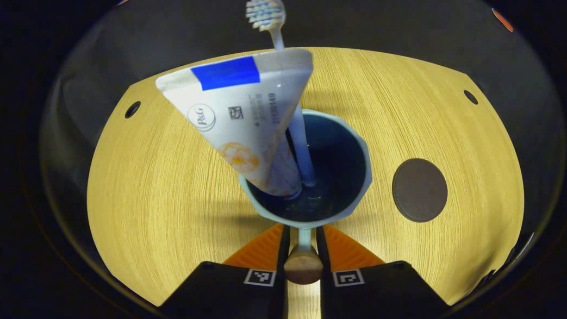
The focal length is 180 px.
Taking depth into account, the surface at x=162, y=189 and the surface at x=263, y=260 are 0.226 meters apart.
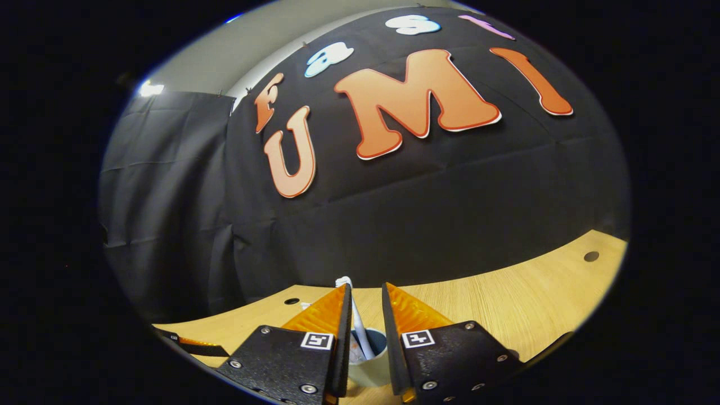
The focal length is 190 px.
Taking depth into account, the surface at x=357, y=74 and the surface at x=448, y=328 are 0.638 meters apart.
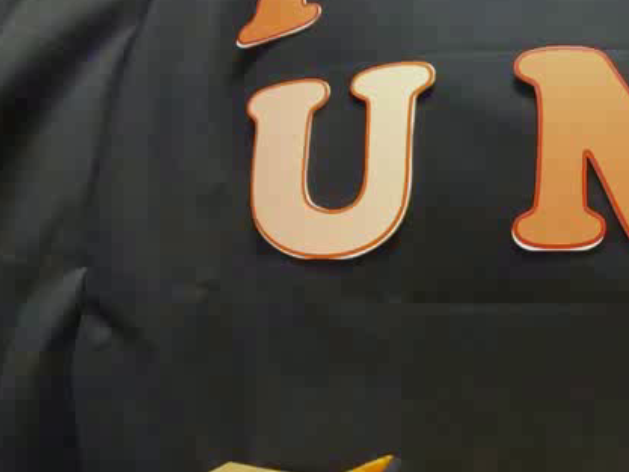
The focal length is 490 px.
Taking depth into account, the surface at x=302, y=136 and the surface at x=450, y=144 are 0.235 meters apart.
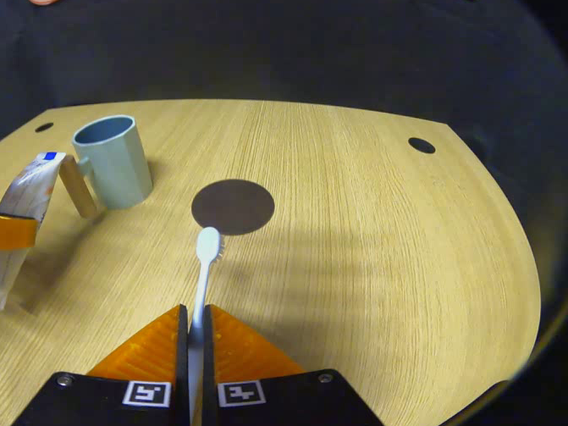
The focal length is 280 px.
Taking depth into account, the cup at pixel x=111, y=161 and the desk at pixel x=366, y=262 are 0.290 meters apart.
